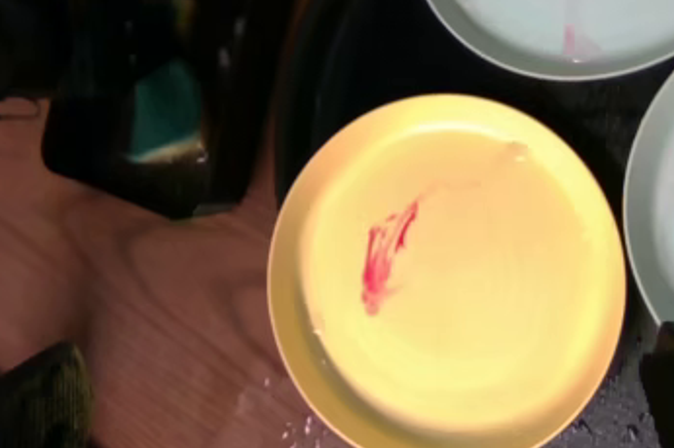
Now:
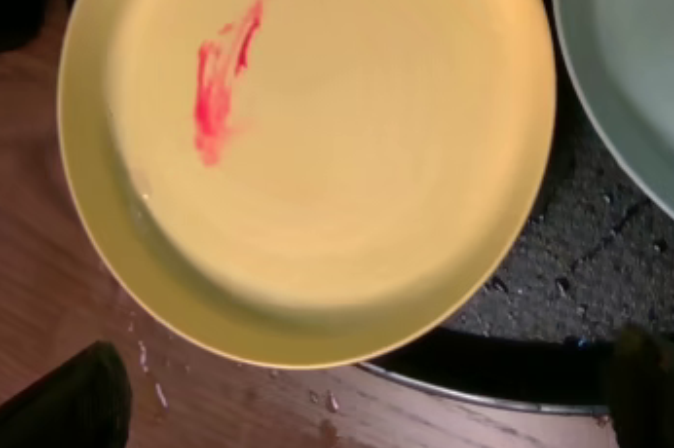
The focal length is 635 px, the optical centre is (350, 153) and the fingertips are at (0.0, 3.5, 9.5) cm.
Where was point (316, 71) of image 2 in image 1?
[454, 254]
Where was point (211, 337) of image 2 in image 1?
[364, 442]
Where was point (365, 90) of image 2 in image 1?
[489, 272]
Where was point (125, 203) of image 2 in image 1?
[306, 335]
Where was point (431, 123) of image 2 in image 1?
[535, 300]
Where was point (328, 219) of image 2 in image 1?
[455, 363]
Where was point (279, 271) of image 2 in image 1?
[416, 399]
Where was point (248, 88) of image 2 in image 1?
[403, 262]
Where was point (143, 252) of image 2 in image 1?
[316, 373]
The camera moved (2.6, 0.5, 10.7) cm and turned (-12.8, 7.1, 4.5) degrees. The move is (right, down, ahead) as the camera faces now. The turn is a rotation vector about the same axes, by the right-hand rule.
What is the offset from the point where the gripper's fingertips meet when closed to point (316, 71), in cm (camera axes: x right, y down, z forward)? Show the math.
In image 1: (454, 254)
Lens distortion: small
Without the rotation = (454, 254) rotated by (12.8, -7.1, -4.5) degrees = (375, 106)
Shift in x = 375 - 316 = 59 px
Pixels from centre = 375 - 350 = 25 px
Depth = (focal length * move right - pixels from centre * move ahead) / shift = (635 * 2.6 - 25 * 10.7) / 59 = (1651 - 267.5) / 59 = 1383.5 / 59 = 23.4 cm
Right of the camera = (x - centre x) * depth / focal length = (316 - 350) * 23.4 / 635 = -1.3 cm
Down from the camera = (y - centre y) * depth / focal length = (71 - 153) * 23.4 / 635 = -3.0 cm
From the fingertips = (right, down, depth) - fingertips = (-1.3, -3.0, 23.4) - (0.0, 3.5, 9.5) = (-1.3, -6.5, 13.9) cm
If I closed now, would that point be between the fingertips? no
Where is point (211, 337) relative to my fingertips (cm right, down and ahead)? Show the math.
In image 1: (364, 442)
Lens distortion: small
Without the rotation = (364, 442) rotated by (12.8, -7.1, -4.5) degrees = (302, 286)
Shift in x = 302 - 211 = 91 px
Pixels from centre = 302 - 350 = -48 px
Depth = (focal length * move right - pixels from centre * move ahead) / shift = (635 * 2.6 - (-48) * 10.7) / 91 = (1651 - (-513.6)) / 91 = 2164.6 / 91 = 23.8 cm
Right of the camera = (x - centre x) * depth / focal length = (211 - 350) * 23.8 / 635 = -5.2 cm
Down from the camera = (y - centre y) * depth / focal length = (337 - 153) * 23.8 / 635 = 6.9 cm
From the fingertips = (right, down, depth) - fingertips = (-5.2, 6.9, 23.8) - (0.0, 3.5, 9.5) = (-5.2, 3.4, 14.3) cm
If I closed now, would that point be between the fingertips? no
